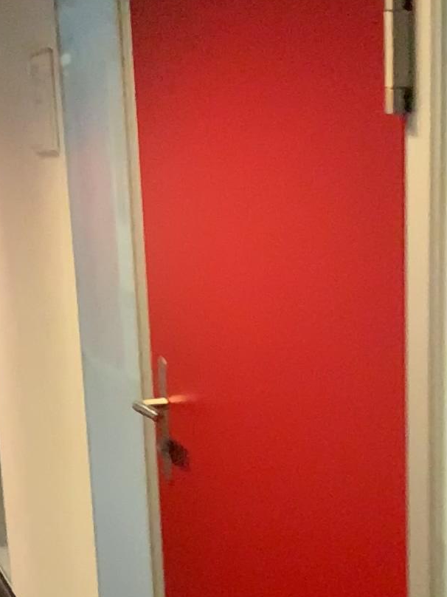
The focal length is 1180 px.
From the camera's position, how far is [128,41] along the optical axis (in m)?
2.10

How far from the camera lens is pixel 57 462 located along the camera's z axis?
3151mm

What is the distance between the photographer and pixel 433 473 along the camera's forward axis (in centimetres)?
122

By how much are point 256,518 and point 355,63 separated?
698 mm

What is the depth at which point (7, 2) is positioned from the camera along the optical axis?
3.16 meters

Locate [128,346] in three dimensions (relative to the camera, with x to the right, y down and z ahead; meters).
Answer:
(-0.19, 0.10, 2.36)

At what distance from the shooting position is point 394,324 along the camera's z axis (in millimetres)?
1244

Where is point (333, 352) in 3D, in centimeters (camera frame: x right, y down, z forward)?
(13, 6, 141)

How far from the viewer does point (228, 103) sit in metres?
1.67

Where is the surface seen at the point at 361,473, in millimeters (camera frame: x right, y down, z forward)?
(161, 204, 1360)

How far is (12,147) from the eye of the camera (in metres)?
3.23

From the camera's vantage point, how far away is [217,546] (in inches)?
73.3

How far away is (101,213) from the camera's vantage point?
7.84 ft
